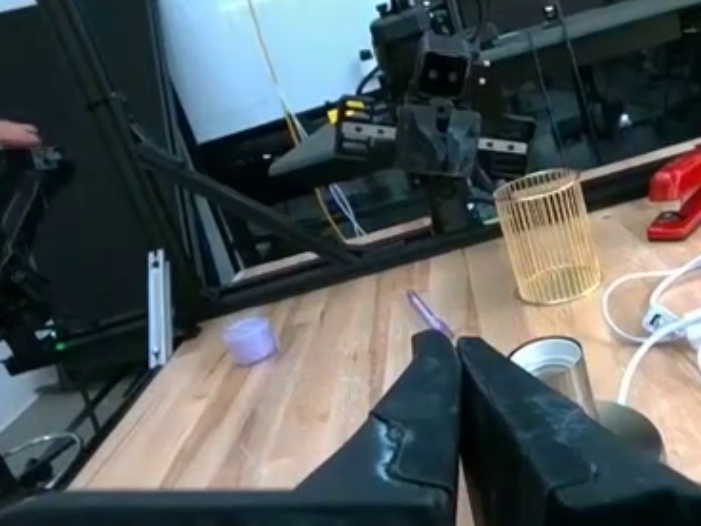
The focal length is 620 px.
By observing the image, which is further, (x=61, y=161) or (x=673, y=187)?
(x=61, y=161)

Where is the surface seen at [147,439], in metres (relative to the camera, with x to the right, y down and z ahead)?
(-0.178, 0.156, 0.562)

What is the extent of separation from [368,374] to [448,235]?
0.287m

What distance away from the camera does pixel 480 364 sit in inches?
3.54

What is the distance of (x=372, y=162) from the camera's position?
57.7 centimetres

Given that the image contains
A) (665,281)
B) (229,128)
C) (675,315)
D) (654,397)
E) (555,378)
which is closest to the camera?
(555,378)

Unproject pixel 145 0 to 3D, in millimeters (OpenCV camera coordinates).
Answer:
(-875, -1127, 2711)

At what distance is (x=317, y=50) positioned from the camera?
9.898 ft

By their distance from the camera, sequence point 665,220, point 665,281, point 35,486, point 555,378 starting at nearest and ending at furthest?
point 555,378, point 665,281, point 665,220, point 35,486

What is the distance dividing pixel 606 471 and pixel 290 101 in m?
3.170

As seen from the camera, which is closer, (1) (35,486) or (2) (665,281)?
(2) (665,281)

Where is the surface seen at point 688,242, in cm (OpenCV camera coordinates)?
(31.8, -1.9, 55.6)

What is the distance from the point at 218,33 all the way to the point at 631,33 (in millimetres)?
2461

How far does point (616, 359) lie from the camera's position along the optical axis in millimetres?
425

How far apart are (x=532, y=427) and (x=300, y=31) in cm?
315.8

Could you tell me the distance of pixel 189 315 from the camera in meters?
0.821

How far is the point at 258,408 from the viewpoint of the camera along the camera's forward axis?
0.547 m

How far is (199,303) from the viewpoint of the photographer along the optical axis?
82.2cm

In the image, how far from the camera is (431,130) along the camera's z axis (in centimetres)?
52.9

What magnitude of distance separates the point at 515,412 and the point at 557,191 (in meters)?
0.476

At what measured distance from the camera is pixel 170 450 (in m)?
0.529

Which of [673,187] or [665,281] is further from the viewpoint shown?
[673,187]

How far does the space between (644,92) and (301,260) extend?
2772 millimetres
